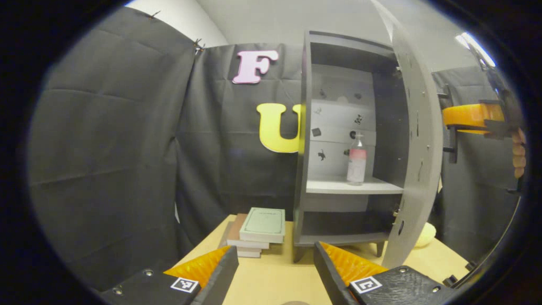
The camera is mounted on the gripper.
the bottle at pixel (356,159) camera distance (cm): 52.5
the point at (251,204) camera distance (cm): 94.4
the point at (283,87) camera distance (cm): 98.7
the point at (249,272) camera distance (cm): 44.0
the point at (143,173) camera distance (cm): 67.0
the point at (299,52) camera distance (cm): 102.8
